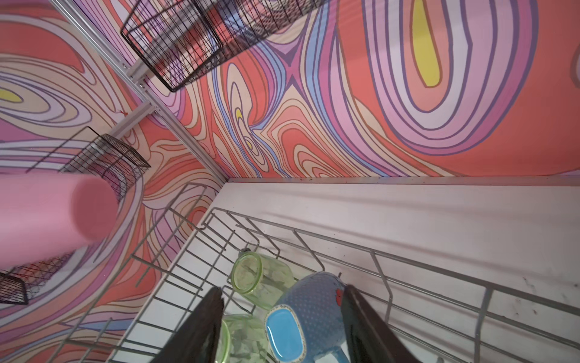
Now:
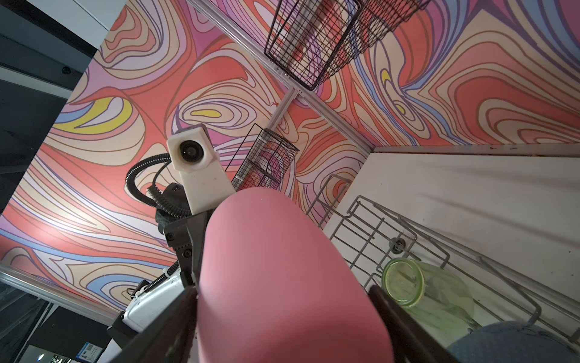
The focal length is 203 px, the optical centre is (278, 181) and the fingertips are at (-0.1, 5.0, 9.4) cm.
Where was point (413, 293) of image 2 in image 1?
[253, 282]
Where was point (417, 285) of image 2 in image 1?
[257, 273]
